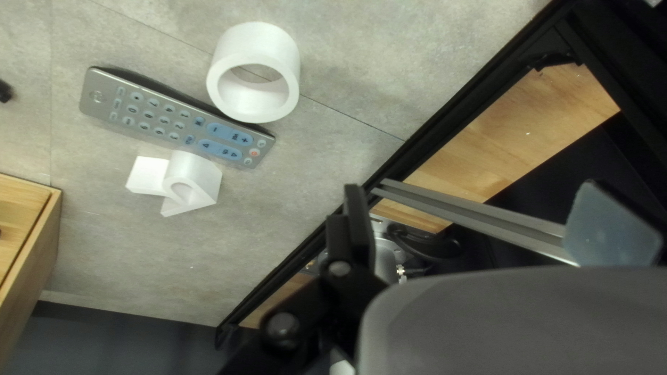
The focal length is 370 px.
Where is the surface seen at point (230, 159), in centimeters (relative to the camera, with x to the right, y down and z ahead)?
(-9.4, -3.4, 35.3)

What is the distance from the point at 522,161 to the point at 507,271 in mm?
357

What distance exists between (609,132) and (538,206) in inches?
3.66

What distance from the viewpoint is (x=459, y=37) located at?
285 mm

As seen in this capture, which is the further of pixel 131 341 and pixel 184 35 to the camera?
pixel 131 341

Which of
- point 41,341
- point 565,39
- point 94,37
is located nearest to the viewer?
point 565,39

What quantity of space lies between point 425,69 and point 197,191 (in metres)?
0.23

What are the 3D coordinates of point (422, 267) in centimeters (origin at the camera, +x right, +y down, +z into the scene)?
(12.9, 10.3, 53.0)

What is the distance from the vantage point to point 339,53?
0.962ft

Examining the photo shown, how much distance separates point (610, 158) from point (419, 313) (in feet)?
1.18

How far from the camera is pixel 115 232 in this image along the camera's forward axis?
48.9 cm

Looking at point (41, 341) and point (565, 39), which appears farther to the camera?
point (41, 341)

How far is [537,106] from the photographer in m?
0.34

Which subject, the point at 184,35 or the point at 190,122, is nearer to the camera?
the point at 184,35

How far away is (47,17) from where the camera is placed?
0.27 meters

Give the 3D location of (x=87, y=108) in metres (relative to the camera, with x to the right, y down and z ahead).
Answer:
(-0.190, -0.068, 0.294)

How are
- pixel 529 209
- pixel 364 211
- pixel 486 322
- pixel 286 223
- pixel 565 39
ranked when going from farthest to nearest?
pixel 286 223 > pixel 529 209 > pixel 565 39 > pixel 364 211 > pixel 486 322

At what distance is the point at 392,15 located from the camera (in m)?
0.27

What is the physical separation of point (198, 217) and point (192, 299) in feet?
0.89

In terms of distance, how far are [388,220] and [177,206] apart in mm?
247

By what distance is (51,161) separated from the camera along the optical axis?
381 millimetres

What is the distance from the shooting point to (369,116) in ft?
1.13

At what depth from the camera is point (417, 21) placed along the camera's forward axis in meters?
0.27
